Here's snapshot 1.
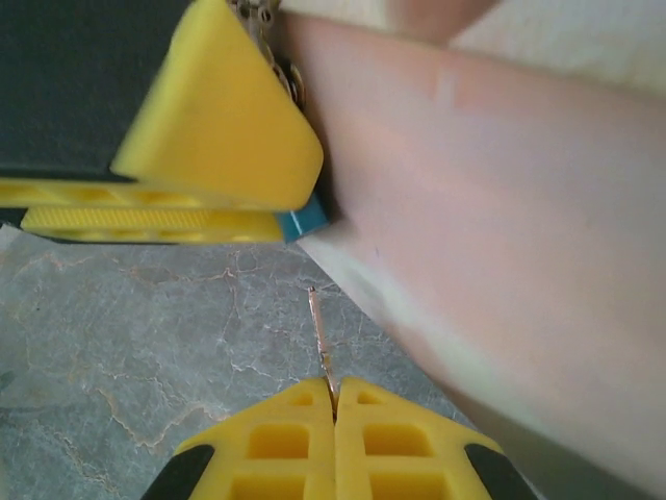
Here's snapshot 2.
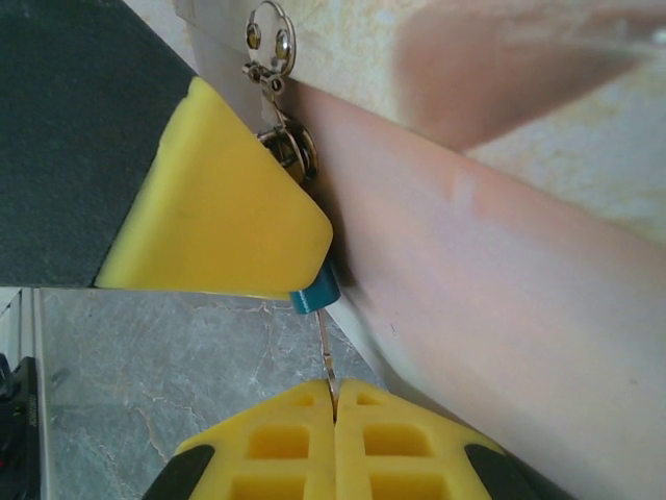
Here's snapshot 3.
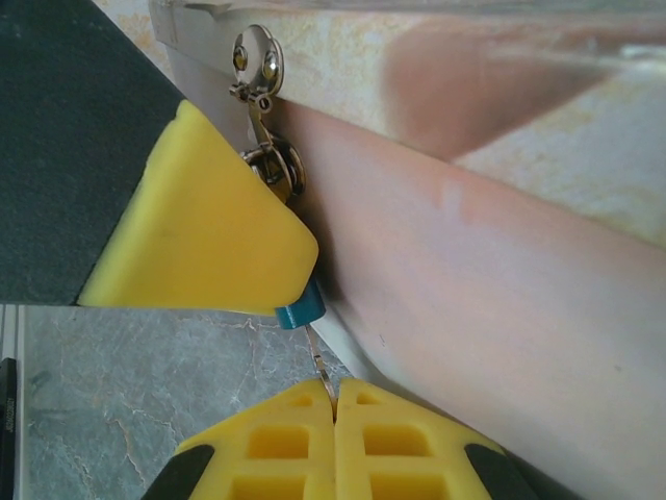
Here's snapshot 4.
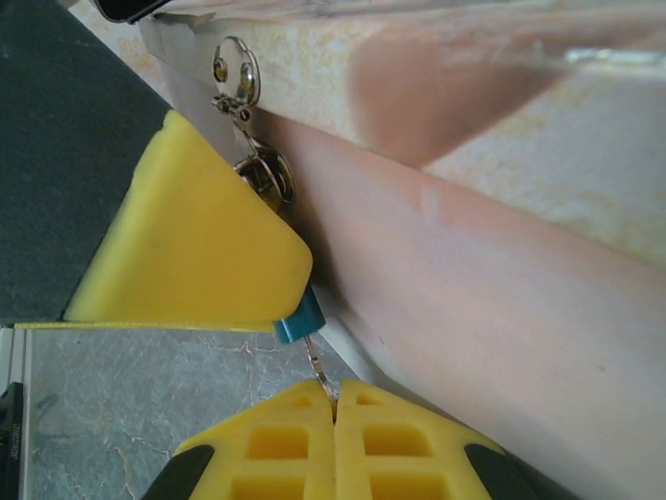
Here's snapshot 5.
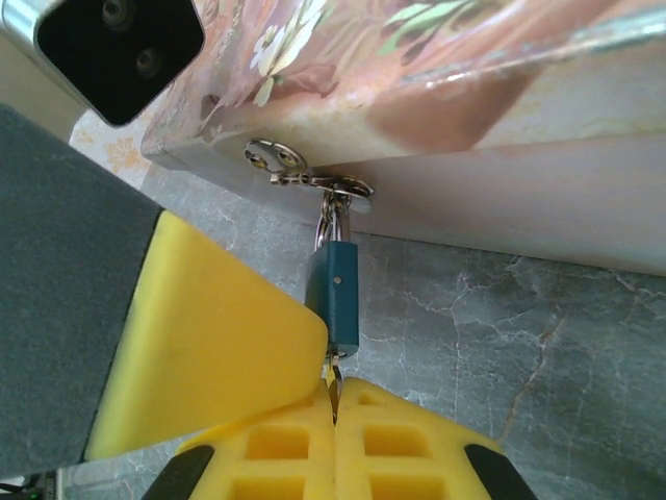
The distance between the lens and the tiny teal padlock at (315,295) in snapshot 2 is eighty-eight millimetres.
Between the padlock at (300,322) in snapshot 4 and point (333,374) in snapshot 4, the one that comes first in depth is the padlock at (300,322) in snapshot 4.
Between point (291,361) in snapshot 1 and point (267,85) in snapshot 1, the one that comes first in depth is point (267,85) in snapshot 1.
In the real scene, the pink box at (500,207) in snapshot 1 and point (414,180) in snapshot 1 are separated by eighteen millimetres, point to point.
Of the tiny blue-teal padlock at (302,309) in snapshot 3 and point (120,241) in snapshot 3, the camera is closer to point (120,241) in snapshot 3.
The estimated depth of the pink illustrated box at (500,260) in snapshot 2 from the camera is fifty-two millimetres.
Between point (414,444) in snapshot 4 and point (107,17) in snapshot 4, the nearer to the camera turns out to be point (414,444) in snapshot 4.
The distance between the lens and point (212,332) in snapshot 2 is three hundred sixteen millimetres.
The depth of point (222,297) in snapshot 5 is sixty-two millimetres.
